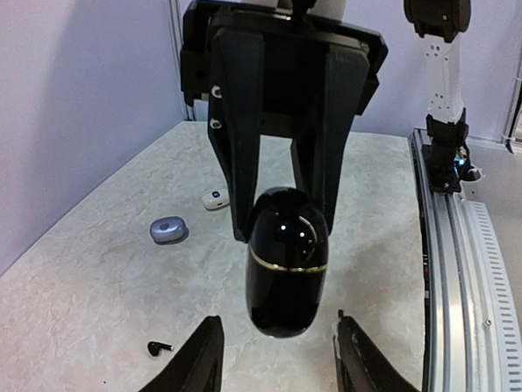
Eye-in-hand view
If this photo were printed as a transparency, would the black earbud at x=153, y=347 appear on the right or left when viewed face-up?
A: left
B: right
Answer: A
To look directly at the black earbud at x=153, y=347, should a person facing the camera head-on turn right or left?
A: right
B: left
Answer: A
